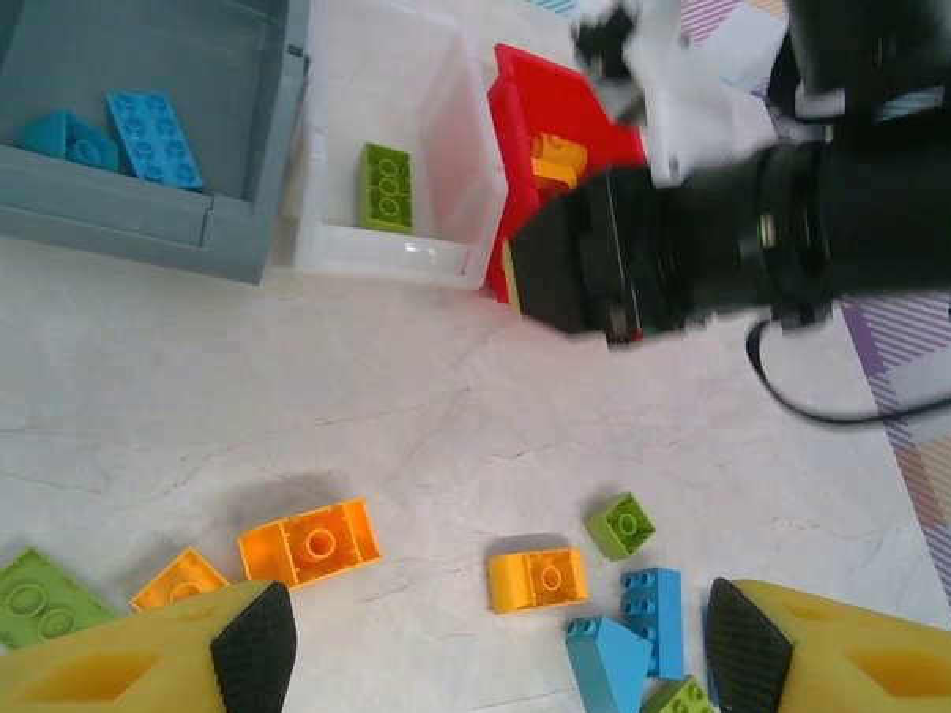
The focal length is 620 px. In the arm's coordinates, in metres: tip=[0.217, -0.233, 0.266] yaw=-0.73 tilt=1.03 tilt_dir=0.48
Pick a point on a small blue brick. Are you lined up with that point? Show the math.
Small blue brick: pixel (653, 592)
Going straight down, the gripper lands at: (228, 673)
Gap right in the picture ≈ 0.234 m
Gap up in the picture ≈ 0.048 m
Picture right, in the arm's axes = (cos(yaw), sin(yaw)) = (cos(-0.73), sin(-0.73)) = (0.745, -0.667)
Picture up, in the arm's axes = (-sin(yaw), cos(yaw)) = (0.667, 0.745)
Move = gap right × picture right + gap up × picture up = 0.234 × (0.745, -0.667) + 0.048 × (0.667, 0.745) = (0.206, -0.120) m
New position = tip + move = (0.217, -0.233) + (0.206, -0.120) = (0.423, -0.353) m
Distance to move = √(0.206² + (-0.120)²) = 0.238 m
Lined up (within 0.02 m)? 0.238 ≥ 0.02, so no
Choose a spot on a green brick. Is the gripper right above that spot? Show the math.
Green brick: pixel (43, 606)
Going straight down, the gripper lands at: (228, 673)
Gap right in the picture ≈ -0.079 m
Gap up in the picture ≈ 0.023 m
Picture right, in the arm's axes = (cos(yaw), sin(yaw)) = (cos(-0.73), sin(-0.73)) = (0.745, -0.667)
Picture up, in the arm's axes = (-sin(yaw), cos(yaw)) = (0.667, 0.745)
Move = gap right × picture right + gap up × picture up = -0.079 × (0.745, -0.667) + 0.023 × (0.667, 0.745) = (-0.044, 0.070) m
New position = tip + move = (0.217, -0.233) + (-0.044, 0.070) = (0.173, -0.163) m
Distance to move = √((-0.044)² + 0.070²) = 0.083 m
Lined up (within 0.02 m)? 0.083 ≥ 0.02, so no
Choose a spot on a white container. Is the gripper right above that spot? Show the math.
White container: pixel (395, 78)
Going straight down, the gripper lands at: (228, 673)
Gap right in the picture ≈ 0.035 m
Gap up in the picture ≈ 0.385 m
Picture right, in the arm's axes = (cos(yaw), sin(yaw)) = (cos(-0.73), sin(-0.73)) = (0.745, -0.667)
Picture up, in the arm's axes = (-sin(yaw), cos(yaw)) = (0.667, 0.745)
Move = gap right × picture right + gap up × picture up = 0.035 × (0.745, -0.667) + 0.385 × (0.667, 0.745) = (0.283, 0.263) m
New position = tip + move = (0.217, -0.233) + (0.283, 0.263) = (0.500, 0.030) m
Distance to move = √(0.283² + 0.263²) = 0.386 m
Lined up (within 0.02 m)? 0.386 ≥ 0.02, so no
